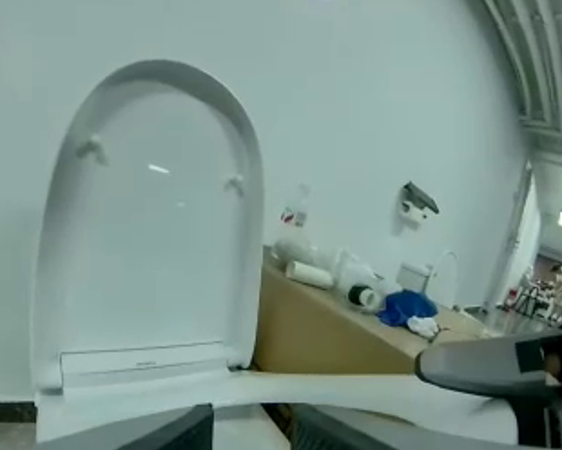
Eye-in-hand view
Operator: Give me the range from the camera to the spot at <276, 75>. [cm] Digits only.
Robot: 78.4
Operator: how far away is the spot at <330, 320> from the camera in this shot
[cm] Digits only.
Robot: 42.9
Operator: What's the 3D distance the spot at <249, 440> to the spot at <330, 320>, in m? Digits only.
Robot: 0.233
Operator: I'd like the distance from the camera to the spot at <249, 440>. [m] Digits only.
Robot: 0.339
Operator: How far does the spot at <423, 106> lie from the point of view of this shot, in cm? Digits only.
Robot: 126.8
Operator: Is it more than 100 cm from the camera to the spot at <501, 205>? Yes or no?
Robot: yes
